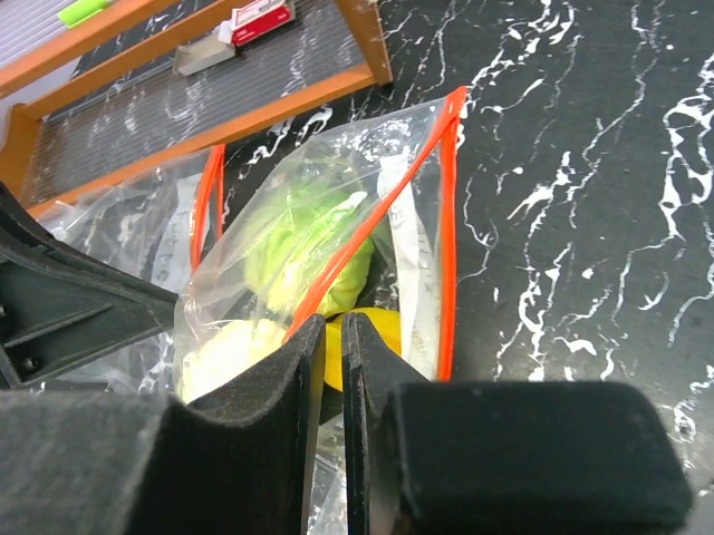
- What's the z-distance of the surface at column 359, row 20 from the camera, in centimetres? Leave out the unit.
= 31.7
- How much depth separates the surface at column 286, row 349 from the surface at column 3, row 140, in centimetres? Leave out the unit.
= 43.9
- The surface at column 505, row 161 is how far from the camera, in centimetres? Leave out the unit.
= 32.7
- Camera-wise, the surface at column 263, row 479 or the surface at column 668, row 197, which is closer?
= surface at column 263, row 479
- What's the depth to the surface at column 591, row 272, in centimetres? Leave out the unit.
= 28.3
